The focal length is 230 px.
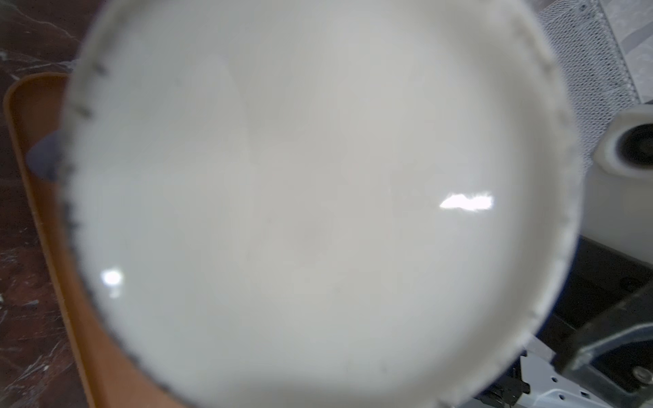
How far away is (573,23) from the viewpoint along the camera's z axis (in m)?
0.424

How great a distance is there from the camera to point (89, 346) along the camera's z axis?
0.180m

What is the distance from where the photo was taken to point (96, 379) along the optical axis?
0.178 metres

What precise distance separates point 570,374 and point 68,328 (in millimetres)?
304

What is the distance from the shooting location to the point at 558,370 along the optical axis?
0.307 feet

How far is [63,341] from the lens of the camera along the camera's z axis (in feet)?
0.576

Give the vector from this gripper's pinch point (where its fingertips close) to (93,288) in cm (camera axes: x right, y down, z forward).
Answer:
(-3.8, -3.7, -5.5)

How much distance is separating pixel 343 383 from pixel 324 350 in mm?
28

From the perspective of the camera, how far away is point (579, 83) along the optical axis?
1.436 ft

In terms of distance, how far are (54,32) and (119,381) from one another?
0.300 metres

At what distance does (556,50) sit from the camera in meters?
0.449

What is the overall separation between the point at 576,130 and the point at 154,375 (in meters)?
0.690

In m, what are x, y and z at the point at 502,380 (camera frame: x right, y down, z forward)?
(0.265, 0.248, 0.340)

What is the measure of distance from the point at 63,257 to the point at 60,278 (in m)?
0.015

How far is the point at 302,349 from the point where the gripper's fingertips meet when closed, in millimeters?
60

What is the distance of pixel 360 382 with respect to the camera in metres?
0.040

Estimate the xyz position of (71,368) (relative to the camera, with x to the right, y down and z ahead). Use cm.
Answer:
(-19.4, 11.8, 17.5)

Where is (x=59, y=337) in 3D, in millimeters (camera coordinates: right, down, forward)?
(-203, 96, 175)

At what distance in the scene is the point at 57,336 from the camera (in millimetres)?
174

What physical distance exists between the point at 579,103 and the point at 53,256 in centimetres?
78.5
